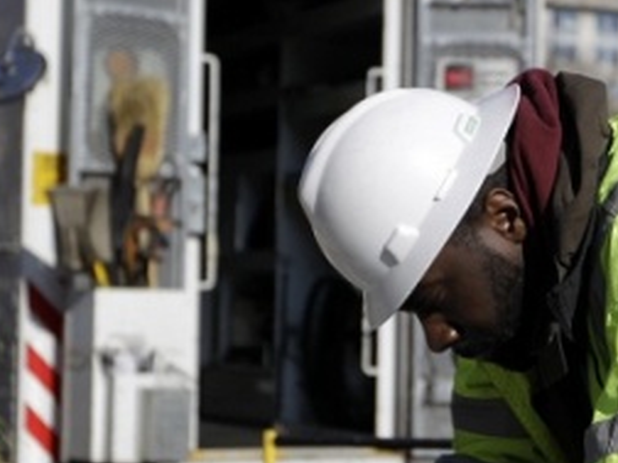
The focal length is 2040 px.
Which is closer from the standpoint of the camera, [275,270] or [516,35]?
[516,35]

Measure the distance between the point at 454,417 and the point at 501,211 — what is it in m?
0.70

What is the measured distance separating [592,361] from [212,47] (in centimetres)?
916

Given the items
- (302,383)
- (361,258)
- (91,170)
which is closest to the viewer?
(361,258)

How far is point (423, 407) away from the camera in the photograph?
8654 mm

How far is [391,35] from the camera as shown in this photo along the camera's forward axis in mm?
8803

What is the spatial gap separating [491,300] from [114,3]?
5.39 metres

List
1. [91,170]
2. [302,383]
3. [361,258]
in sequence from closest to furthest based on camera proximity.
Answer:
[361,258], [91,170], [302,383]

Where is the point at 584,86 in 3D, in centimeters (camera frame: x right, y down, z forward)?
(37, -19, 272)

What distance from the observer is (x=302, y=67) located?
1077cm

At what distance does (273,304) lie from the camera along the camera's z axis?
1101 cm

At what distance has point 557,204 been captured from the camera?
2.59 m

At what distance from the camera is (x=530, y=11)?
8664 mm

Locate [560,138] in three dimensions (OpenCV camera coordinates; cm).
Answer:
(33, -12, 267)

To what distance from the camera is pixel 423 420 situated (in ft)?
28.4

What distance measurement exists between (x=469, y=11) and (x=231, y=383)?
3.45 meters

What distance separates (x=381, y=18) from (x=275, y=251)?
1672 mm

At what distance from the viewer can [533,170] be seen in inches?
104

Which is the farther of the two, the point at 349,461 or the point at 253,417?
the point at 253,417

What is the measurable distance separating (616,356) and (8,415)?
5.74 meters

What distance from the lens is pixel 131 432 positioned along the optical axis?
7.80 meters

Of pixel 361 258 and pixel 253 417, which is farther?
pixel 253 417

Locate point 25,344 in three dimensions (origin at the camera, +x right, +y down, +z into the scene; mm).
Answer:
(-1085, 433, 7874)
